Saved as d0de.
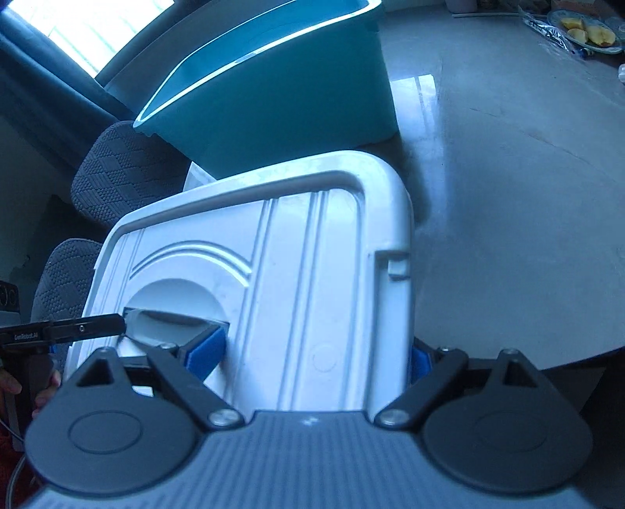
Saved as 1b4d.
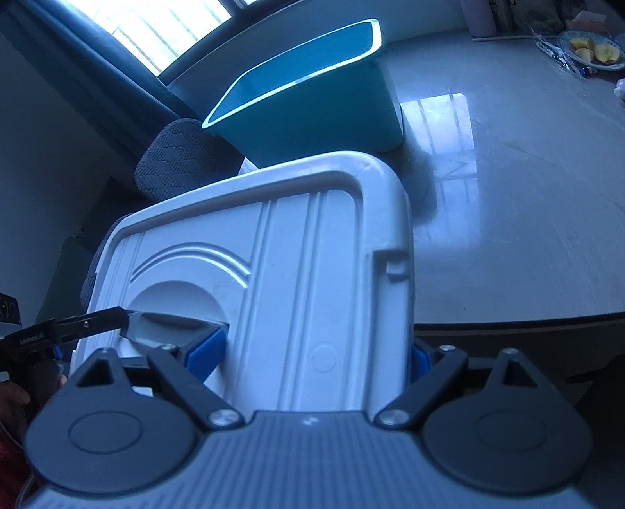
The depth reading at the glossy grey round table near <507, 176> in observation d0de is 0.288 meters.
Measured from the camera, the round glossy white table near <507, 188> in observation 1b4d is 0.302 meters away.
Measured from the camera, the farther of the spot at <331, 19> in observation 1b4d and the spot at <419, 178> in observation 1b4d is the spot at <331, 19> in observation 1b4d.
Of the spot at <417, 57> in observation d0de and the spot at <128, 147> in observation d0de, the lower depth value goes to the spot at <417, 57> in observation d0de.
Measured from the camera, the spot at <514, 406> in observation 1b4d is 0.054 meters away.
